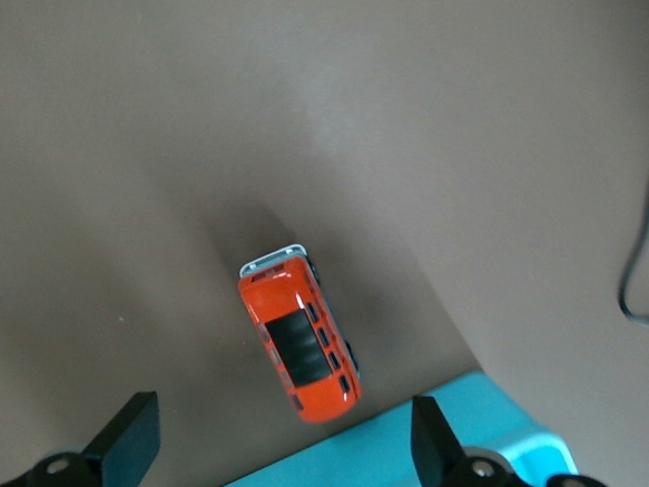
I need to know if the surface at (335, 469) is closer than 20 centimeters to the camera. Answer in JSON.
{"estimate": false}

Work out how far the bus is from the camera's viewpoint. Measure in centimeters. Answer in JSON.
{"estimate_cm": 27.4}

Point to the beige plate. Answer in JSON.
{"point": null}

